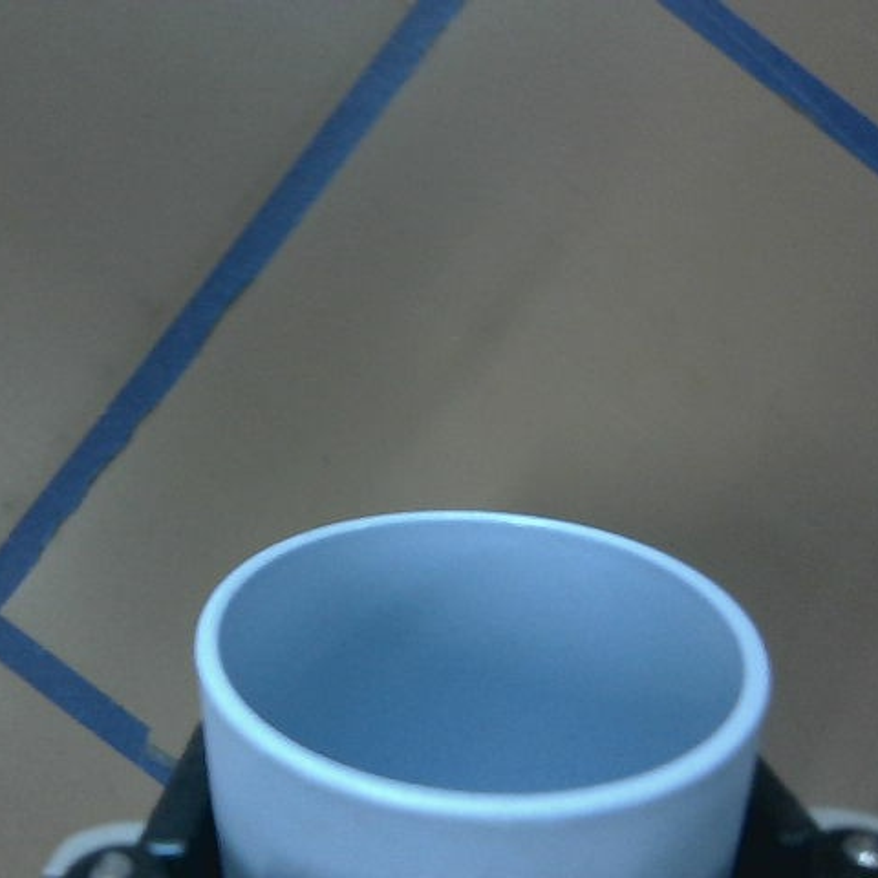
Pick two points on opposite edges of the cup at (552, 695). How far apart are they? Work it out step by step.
Physical span ≈ 8.2 cm
Edges: (202, 695), (767, 695)
Span in the image = 767 − 202 = 565 px
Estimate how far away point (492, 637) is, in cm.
16.0
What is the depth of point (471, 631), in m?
0.16
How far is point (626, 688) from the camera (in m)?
0.15
